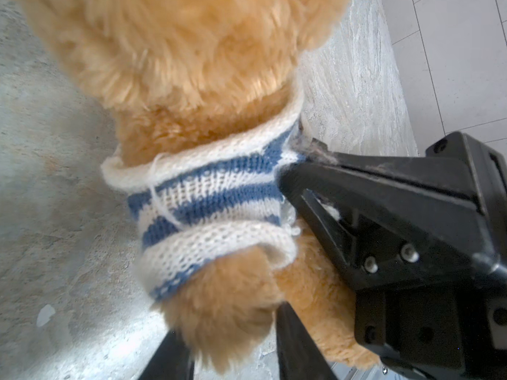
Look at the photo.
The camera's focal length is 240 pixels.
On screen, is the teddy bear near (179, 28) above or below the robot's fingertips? In the shot, the teddy bear near (179, 28) is above the robot's fingertips.
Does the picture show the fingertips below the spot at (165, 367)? No.
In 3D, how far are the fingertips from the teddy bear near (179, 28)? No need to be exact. The fingertips are 9 centimetres from the teddy bear near (179, 28).
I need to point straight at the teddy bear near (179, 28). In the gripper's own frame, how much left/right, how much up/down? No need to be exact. To line the gripper up with the teddy bear near (179, 28) in its own frame, it should move 1 centimetre to the left and 9 centimetres up.
